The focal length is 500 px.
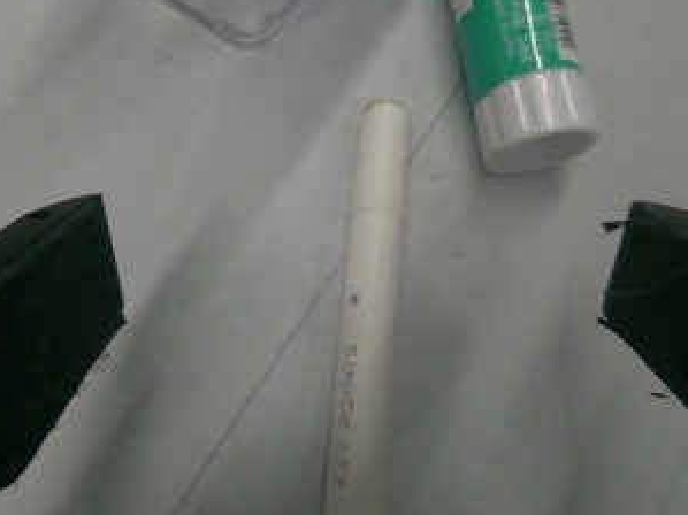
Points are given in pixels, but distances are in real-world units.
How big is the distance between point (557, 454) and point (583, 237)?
0.052 metres

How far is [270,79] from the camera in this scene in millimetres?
128

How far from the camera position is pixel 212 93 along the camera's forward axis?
0.415 feet

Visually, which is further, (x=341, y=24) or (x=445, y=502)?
(x=341, y=24)

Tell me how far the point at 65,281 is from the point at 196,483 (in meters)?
0.057

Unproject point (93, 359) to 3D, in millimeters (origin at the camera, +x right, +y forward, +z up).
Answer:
(-40, 78, -16)

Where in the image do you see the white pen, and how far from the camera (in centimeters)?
(364, 332), 10.6 centimeters

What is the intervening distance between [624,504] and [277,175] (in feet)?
0.361

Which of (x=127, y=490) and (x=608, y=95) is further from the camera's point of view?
(x=608, y=95)

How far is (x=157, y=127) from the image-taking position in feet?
0.403

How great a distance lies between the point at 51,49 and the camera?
0.411 ft

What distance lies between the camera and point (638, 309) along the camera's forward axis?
0.271 ft

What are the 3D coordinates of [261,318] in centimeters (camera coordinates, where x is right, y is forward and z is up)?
(-1.9, 11.5, -1.4)

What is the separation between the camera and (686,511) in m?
0.113

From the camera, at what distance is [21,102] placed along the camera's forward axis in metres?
0.121

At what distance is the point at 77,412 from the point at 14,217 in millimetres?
48

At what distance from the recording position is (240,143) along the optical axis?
124 mm
